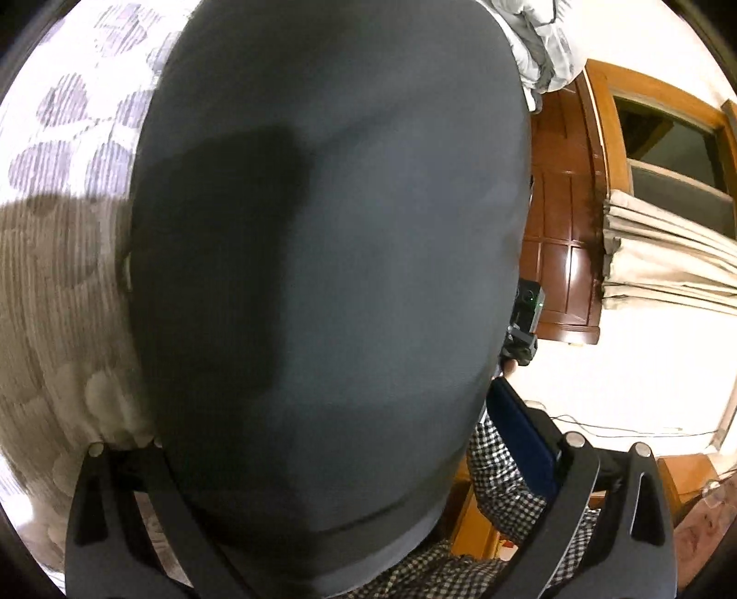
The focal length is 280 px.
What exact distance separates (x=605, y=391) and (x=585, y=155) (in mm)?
1335

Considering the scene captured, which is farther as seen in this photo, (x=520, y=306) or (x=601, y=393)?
(x=601, y=393)

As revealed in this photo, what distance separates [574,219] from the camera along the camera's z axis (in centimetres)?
107.6

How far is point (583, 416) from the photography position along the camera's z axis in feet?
4.096

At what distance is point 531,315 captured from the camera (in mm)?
339

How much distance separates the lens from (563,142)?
3.332 feet

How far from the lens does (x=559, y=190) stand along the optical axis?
1069 millimetres

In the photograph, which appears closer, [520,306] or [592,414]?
[520,306]

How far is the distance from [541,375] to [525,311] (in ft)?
4.144

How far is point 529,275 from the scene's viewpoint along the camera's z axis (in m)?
1.174

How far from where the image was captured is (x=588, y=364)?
1.206m

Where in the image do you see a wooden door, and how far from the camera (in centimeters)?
[562,240], 110.8 centimeters

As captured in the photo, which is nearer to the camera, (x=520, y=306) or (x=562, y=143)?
(x=520, y=306)

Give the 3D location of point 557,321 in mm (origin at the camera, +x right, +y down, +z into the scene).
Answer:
(933, 73, 1187)

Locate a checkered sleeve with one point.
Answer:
(502, 484)

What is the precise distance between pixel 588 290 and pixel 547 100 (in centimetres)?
104.2

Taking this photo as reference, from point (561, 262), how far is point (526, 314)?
1.081 metres

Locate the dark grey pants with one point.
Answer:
(332,286)

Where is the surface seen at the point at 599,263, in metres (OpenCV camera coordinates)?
(1.170, -0.223, 1.077)

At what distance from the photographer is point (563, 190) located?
1.063 metres
